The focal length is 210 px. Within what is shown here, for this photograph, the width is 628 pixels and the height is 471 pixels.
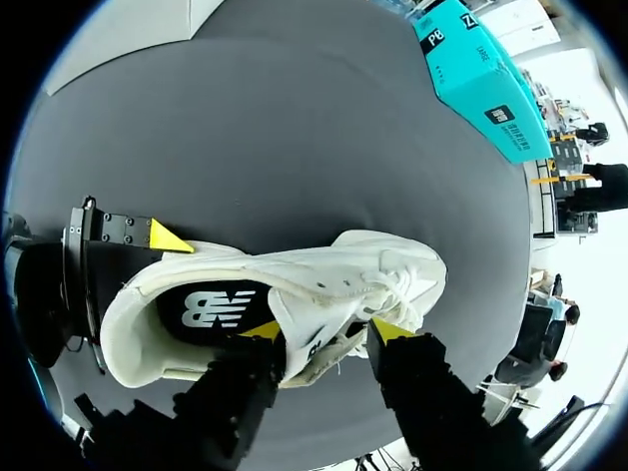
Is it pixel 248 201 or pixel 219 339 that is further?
pixel 248 201

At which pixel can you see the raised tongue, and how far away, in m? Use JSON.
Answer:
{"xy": [314, 317], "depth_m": 0.091}

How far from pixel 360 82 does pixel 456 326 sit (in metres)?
0.411

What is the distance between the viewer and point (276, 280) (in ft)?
0.293

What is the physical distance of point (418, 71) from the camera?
0.255 meters

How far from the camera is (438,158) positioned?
25.7 cm

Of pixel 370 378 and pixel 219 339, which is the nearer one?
pixel 219 339

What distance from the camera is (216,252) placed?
6.14 inches

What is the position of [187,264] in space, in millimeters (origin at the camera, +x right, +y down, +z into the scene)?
(-70, 15, 99)

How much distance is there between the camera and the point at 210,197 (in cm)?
16.7

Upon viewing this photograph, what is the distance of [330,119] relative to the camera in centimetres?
20.2

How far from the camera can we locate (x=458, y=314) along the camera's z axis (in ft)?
0.908

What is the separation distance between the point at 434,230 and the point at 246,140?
0.826 ft

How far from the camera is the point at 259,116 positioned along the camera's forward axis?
7.03 inches

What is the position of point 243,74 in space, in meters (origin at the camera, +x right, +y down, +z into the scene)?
(-0.082, -0.177, 0.171)

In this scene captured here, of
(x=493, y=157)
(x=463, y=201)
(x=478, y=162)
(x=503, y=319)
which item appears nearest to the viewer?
(x=463, y=201)

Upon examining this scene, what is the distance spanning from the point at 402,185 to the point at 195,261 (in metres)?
0.228

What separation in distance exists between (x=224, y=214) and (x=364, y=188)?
0.143 meters
